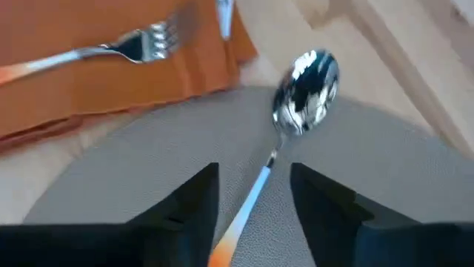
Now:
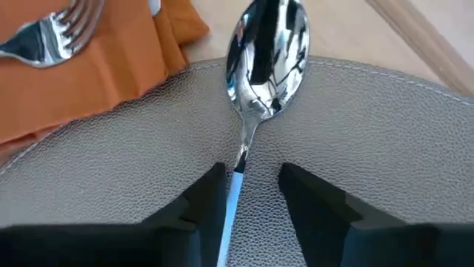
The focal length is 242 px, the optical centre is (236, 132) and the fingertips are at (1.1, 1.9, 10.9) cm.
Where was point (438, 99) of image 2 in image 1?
[424, 143]
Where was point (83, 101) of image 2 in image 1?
[163, 91]
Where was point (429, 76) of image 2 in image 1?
[420, 125]
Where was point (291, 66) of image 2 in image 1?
[320, 103]
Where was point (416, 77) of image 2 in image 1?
[411, 124]
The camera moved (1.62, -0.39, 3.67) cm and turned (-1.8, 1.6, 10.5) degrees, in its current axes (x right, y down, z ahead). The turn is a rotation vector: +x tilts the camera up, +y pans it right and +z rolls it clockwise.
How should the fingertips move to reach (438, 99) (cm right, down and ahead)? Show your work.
Match in image 1: (424, 143)
Lens distortion: small
Corrected for the turn = (424, 143) rotated by (1.8, -1.6, -10.5) degrees = (412, 102)
Shift in x = 412 - 438 = -26 px
Pixels from centre = 412 - 236 = 176 px
Depth = (focal length * move right - pixels from centre * move ahead) / shift = (242 * 1.62 - 176 * 3.67) / (-26) = (392.04 - 645.92) / (-26) = -253.88 / (-26) = 9.8 cm
Right of the camera = (x - centre x) * depth / focal length = (438 - 236) * 9.8 / 242 = 8.2 cm
Down from the camera = (y - centre y) * depth / focal length = (99 - 132) * 9.8 / 242 = -1.3 cm
From the fingertips = (right, down, depth) - fingertips = (8.2, -1.3, 9.8) - (1.1, 1.9, 10.9) = (7.1, -3.2, -1.1) cm
If I closed now, would that point be between the fingertips? no
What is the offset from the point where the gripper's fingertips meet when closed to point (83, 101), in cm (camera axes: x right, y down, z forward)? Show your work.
Match in image 1: (163, 91)
Lens distortion: small
Corrected for the turn = (163, 91) rotated by (1.8, -1.6, -10.5) degrees = (148, 98)
Shift in x = 148 - 83 = 65 px
Pixels from centre = 148 - 236 = -88 px
Depth = (focal length * move right - pixels from centre * move ahead) / shift = (242 * 1.62 - (-88) * 3.67) / 65 = (392.04 - (-322.96)) / 65 = 715 / 65 = 11.0 cm
Right of the camera = (x - centre x) * depth / focal length = (83 - 236) * 11.0 / 242 = -7.0 cm
Down from the camera = (y - centre y) * depth / focal length = (101 - 132) * 11.0 / 242 = -1.4 cm
From the fingertips = (right, down, depth) - fingertips = (-7.0, -1.4, 11.0) - (1.1, 1.9, 10.9) = (-8.1, -3.3, 0.1) cm
If I closed now, would that point be between the fingertips? no
